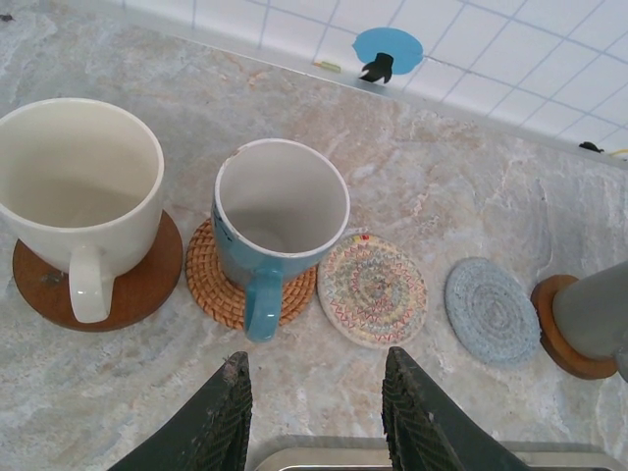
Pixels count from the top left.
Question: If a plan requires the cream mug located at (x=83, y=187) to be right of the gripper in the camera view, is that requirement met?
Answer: No

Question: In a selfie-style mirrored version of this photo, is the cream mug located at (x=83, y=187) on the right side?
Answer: Yes

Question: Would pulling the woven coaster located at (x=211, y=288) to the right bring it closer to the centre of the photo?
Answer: Yes

